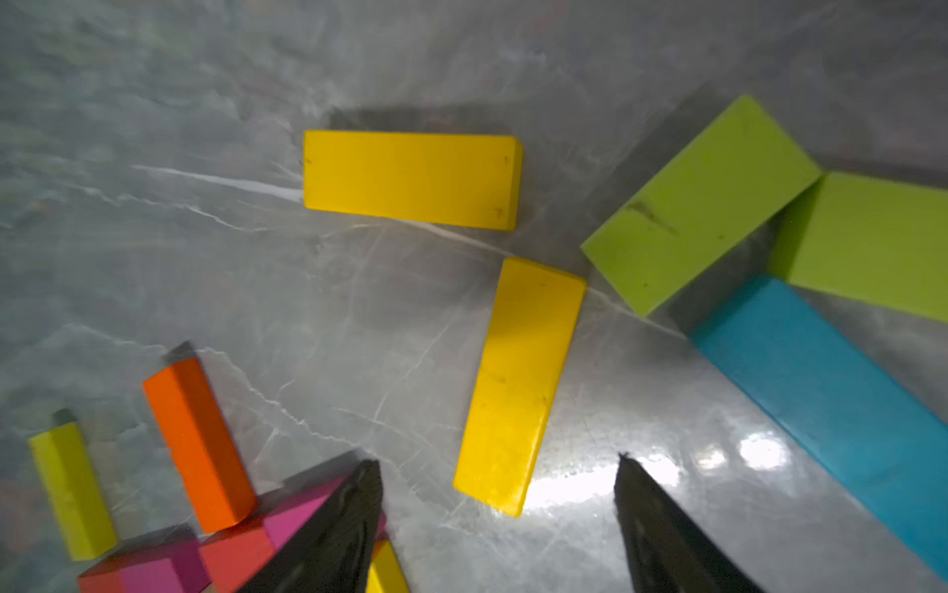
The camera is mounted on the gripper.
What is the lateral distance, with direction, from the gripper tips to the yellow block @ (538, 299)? right 1.8 centimeters
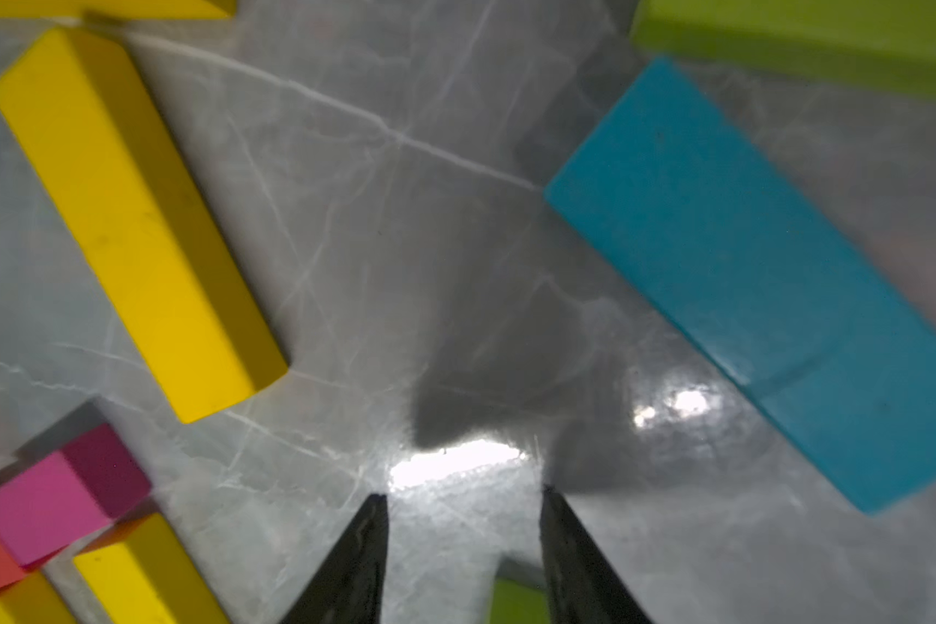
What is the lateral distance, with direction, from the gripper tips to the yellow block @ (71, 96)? left 9.1 centimeters
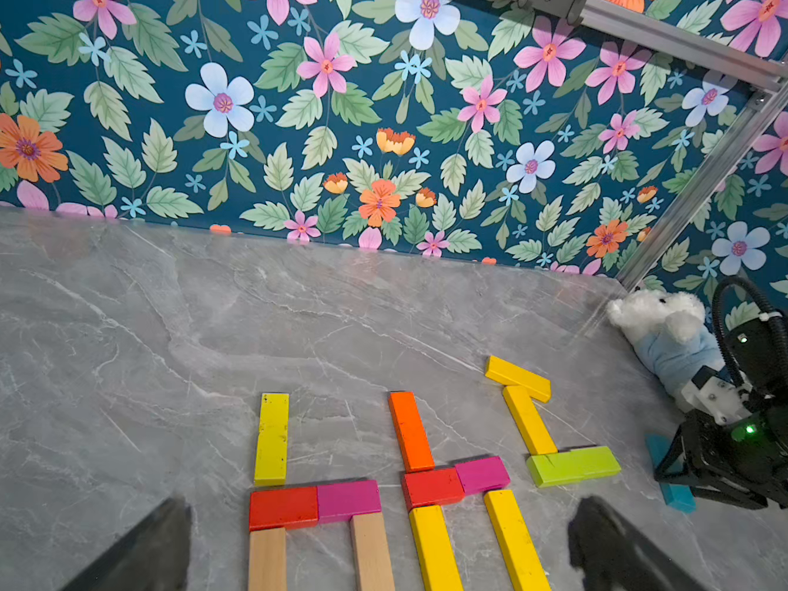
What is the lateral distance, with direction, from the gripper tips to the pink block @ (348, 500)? left 4.0 centimeters
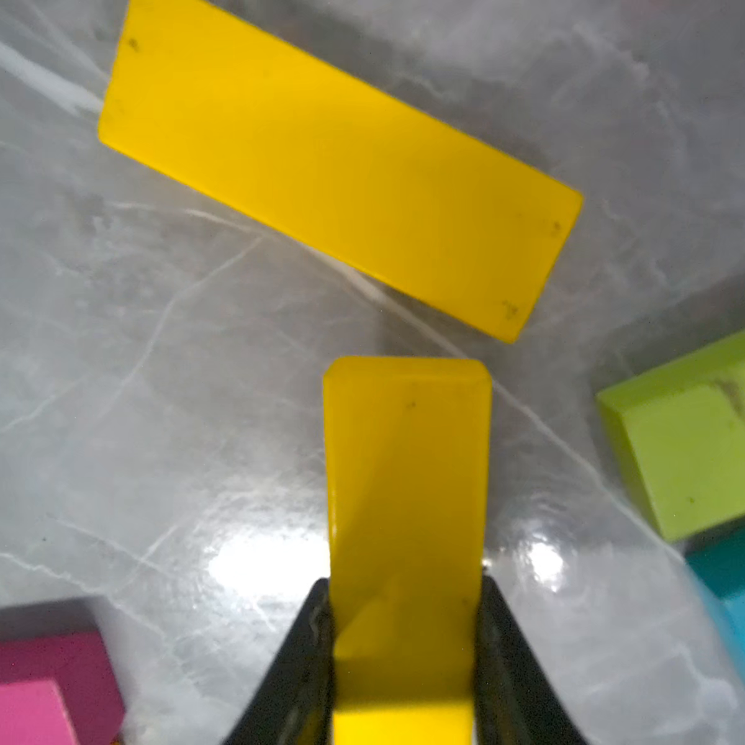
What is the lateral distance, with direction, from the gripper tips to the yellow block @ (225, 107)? left 3.2 centimeters
